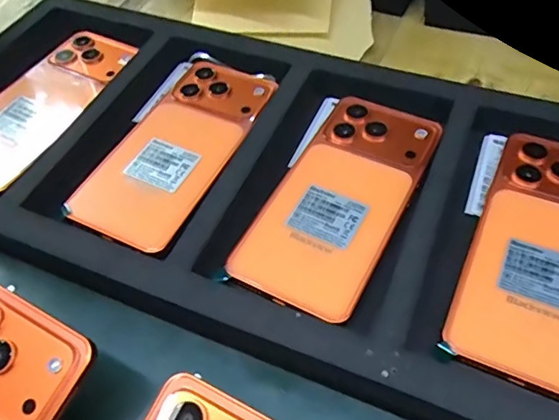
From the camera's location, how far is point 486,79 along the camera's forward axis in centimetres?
38.3

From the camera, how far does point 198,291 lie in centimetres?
24.7

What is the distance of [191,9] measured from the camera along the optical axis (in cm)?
45.1

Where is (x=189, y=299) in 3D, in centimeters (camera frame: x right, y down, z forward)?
(-4.5, 4.5, 24.2)

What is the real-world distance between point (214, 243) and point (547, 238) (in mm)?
183

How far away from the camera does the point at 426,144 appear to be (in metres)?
0.315

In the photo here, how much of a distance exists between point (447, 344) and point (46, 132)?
0.318m

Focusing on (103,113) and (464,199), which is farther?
(103,113)

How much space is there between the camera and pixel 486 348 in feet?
0.762

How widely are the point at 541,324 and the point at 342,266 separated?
102 millimetres

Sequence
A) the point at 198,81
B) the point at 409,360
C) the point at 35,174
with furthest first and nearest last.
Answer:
the point at 198,81 → the point at 35,174 → the point at 409,360

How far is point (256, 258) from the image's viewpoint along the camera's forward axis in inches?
10.67

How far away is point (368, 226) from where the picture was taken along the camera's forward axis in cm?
28.1

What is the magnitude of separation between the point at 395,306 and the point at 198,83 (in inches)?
8.83

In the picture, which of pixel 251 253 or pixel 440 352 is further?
pixel 251 253

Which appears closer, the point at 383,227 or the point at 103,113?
the point at 383,227

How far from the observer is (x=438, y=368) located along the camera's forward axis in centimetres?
21.7

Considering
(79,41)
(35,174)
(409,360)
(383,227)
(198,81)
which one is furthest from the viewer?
(79,41)

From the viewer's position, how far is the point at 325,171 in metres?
0.306

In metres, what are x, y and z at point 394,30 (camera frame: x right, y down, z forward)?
(0.100, -0.154, 0.431)

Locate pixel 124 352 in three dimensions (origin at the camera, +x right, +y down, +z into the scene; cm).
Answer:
(-9.3, 8.6, 28.7)

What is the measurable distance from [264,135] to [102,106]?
119mm

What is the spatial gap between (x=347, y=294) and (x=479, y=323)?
66 mm
